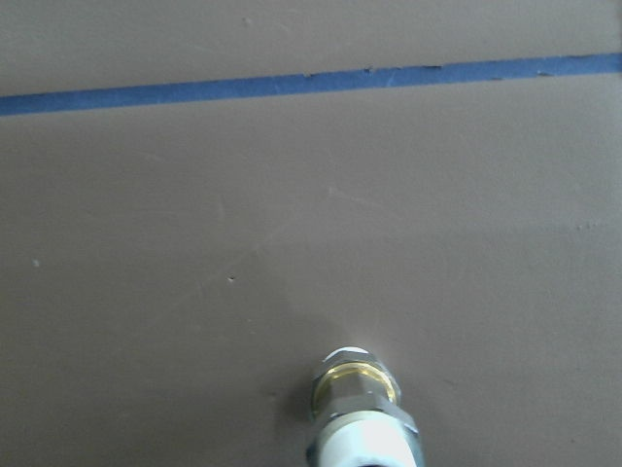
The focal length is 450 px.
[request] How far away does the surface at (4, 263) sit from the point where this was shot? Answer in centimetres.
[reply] approximately 23 cm
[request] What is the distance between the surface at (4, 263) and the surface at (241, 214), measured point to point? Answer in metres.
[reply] approximately 0.13 m
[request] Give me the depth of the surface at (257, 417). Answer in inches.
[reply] approximately 9 in
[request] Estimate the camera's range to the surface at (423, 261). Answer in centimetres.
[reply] approximately 23 cm
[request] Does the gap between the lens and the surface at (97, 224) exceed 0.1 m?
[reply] yes
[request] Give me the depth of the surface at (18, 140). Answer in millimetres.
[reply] approximately 231 mm
